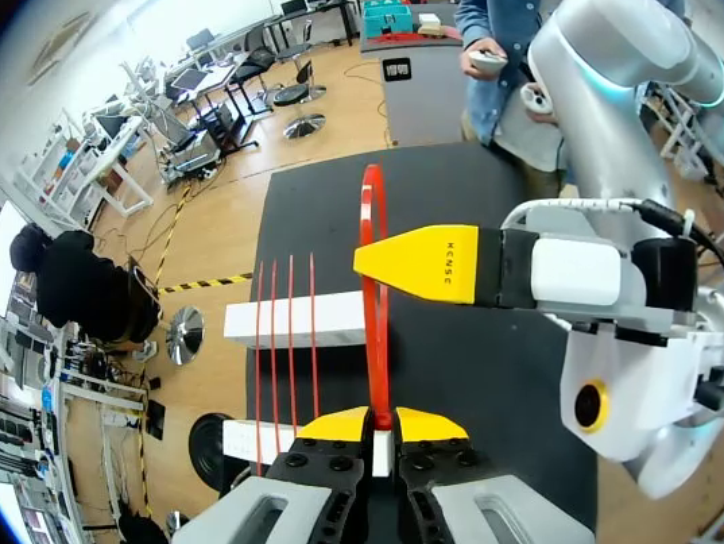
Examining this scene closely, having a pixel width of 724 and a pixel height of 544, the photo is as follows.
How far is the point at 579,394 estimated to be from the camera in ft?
0.344

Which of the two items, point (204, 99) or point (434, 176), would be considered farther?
point (204, 99)

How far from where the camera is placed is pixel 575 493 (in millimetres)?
297

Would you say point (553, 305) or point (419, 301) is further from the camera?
point (419, 301)

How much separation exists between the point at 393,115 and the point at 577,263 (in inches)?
72.36

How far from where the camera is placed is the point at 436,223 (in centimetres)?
61.8

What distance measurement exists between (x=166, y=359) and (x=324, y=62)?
12.197ft

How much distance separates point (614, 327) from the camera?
0.092m

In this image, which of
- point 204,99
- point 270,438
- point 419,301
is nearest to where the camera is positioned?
point 270,438

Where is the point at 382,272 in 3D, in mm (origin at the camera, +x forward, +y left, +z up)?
(103, -7, 0)

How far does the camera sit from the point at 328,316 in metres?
0.448

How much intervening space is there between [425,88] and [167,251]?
86.53 inches

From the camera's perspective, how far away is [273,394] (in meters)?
0.508

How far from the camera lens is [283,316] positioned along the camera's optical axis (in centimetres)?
46.4

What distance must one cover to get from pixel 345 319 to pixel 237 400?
121.4 cm

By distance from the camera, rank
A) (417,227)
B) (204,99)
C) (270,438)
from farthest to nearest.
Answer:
(204,99) > (417,227) > (270,438)

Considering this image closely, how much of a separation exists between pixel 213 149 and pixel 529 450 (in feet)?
9.344

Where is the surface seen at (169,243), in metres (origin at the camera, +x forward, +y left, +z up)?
(1.969, 1.602, 0.252)

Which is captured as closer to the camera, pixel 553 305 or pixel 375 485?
pixel 553 305

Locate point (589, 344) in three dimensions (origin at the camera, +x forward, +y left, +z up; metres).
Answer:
(0.110, -0.118, -0.037)

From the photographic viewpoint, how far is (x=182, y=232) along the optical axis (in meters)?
1.980

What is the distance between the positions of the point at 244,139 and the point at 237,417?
7.812 ft

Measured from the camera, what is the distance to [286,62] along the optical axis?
3.267 metres
